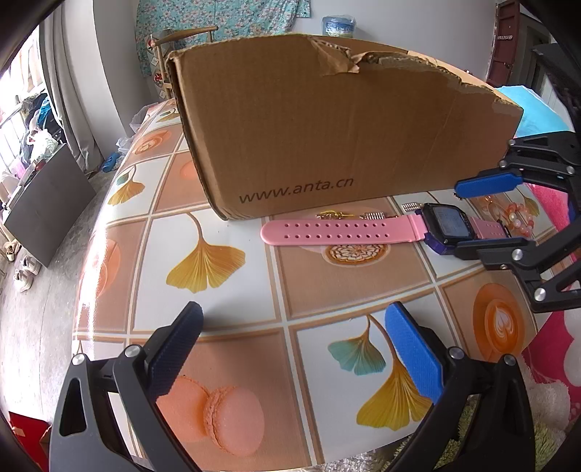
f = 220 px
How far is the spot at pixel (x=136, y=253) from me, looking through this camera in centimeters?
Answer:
14.0 centimetres
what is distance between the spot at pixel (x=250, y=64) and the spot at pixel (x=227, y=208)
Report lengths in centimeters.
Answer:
9.1 centimetres
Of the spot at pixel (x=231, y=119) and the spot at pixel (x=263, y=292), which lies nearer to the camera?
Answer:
The spot at pixel (x=231, y=119)
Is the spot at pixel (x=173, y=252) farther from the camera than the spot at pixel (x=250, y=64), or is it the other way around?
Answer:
The spot at pixel (x=173, y=252)
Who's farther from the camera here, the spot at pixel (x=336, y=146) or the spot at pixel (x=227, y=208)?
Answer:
The spot at pixel (x=227, y=208)
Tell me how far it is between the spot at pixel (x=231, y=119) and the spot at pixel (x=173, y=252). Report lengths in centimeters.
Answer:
9.8 centimetres
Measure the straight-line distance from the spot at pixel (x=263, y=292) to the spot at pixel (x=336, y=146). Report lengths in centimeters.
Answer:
9.5 centimetres
